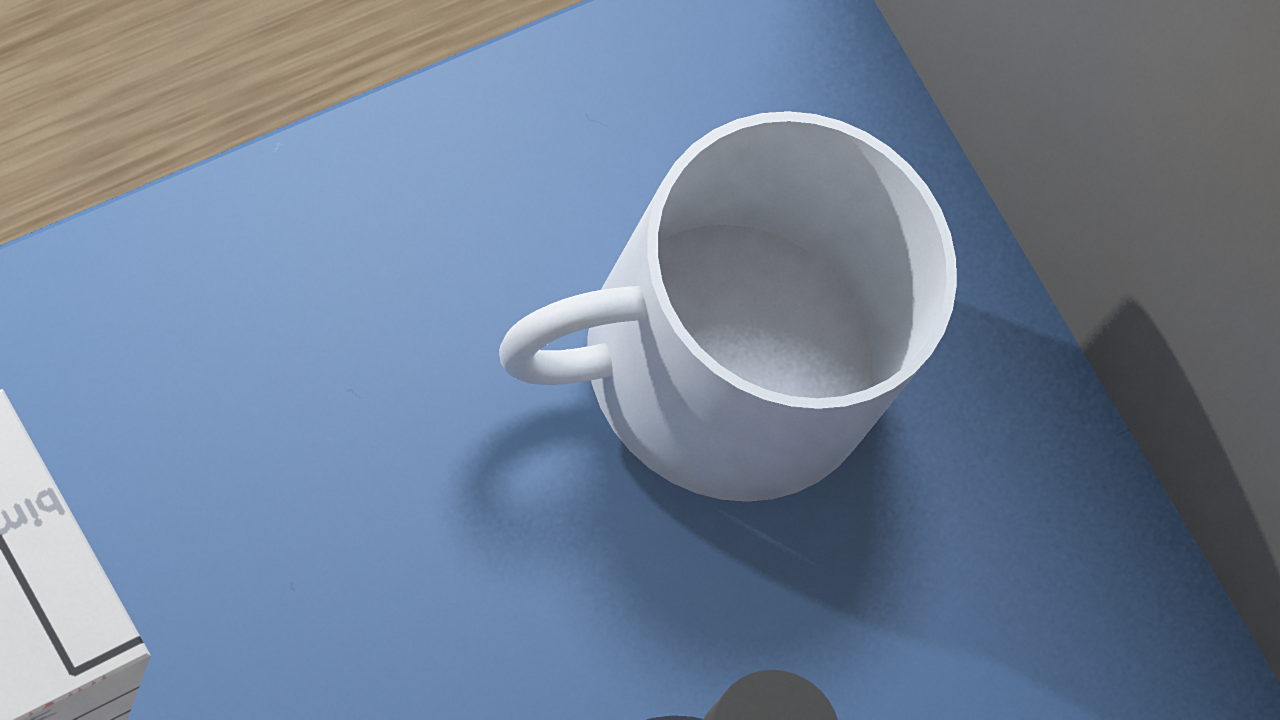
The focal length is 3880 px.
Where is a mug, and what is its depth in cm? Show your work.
Location: (768, 296)
Opposite edges: (626, 446), (905, 162)
Apparent size = √((905 - 626)² + (446 - 162)²) = 398 px
True size ≈ 11.9 cm
Distance from the camera = focal length × true size / apparent size = 3880 × 11.9 / 398 = 116.0 cm
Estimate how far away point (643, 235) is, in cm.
108.9
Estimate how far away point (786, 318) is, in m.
1.169
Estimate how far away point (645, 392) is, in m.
1.113
